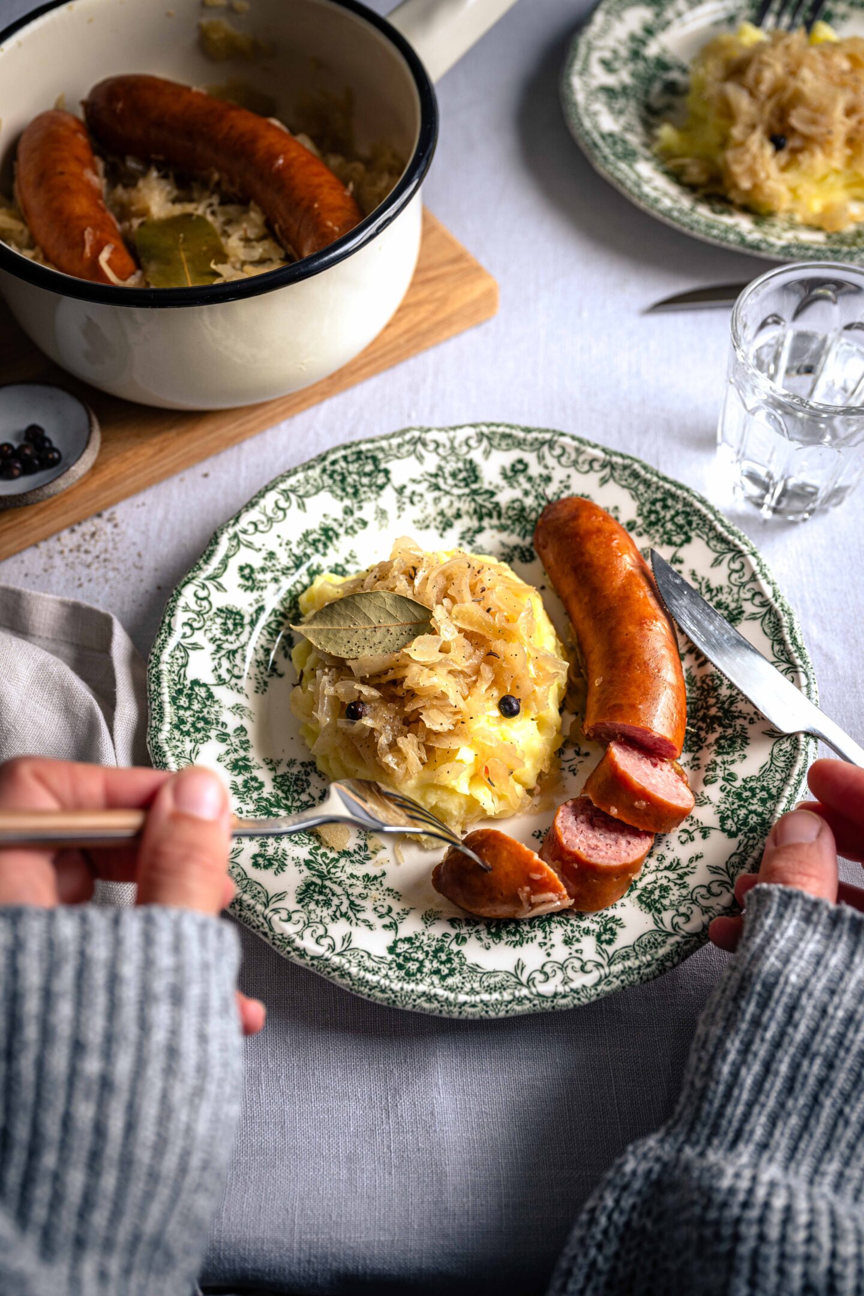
| nearer of the mashed potato near 439,687 and the whole sausage near 224,153 | the mashed potato |
| distance the whole sausage near 224,153 to the mashed potato near 439,687 | 276 millimeters |
| the table knife near 698,300 camera distance | 668 millimeters |
| estimated width of the whole sausage near 224,153 | 30 millimeters |
| grip width for the mashed potato near 439,687 | 108 millimeters |
